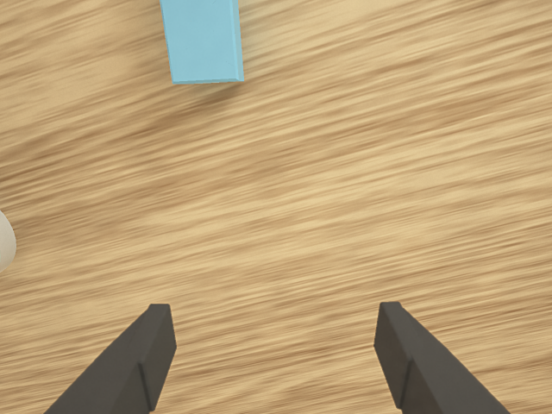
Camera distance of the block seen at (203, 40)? 7.5 in
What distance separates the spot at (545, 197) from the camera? 10.4 in
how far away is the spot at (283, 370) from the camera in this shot 13.2 in
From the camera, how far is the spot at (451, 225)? 10.8 in
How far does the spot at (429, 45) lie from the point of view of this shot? 8.8 in
